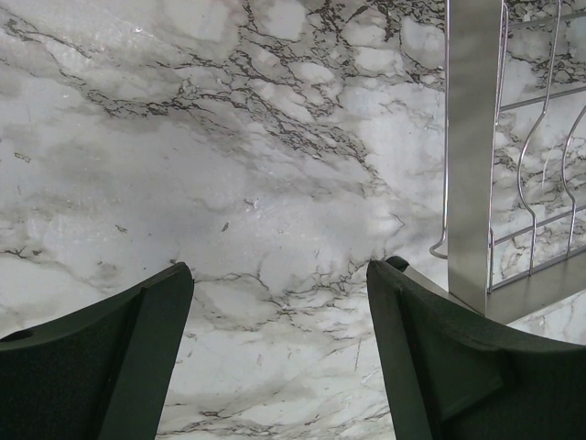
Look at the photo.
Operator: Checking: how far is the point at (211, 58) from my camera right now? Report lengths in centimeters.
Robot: 17.8 cm
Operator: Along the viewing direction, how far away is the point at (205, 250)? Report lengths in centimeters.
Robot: 21.1 cm
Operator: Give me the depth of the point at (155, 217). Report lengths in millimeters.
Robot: 194 mm
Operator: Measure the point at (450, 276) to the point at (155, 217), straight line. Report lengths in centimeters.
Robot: 17.9 cm
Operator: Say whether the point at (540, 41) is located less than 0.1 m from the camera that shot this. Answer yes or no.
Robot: No
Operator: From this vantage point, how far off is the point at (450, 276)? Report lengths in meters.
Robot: 0.222 m
